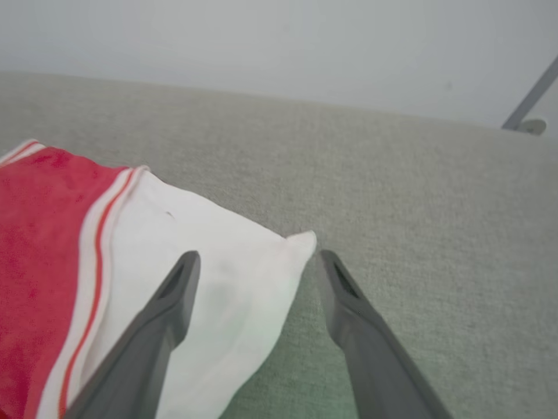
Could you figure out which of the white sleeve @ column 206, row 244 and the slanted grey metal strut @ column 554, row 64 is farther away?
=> slanted grey metal strut
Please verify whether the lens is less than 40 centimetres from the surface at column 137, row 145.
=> Yes
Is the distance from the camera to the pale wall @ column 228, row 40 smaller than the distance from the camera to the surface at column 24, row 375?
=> No
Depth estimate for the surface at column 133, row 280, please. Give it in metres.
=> 0.147
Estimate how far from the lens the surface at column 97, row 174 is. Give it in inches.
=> 7.5
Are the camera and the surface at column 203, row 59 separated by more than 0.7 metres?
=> No
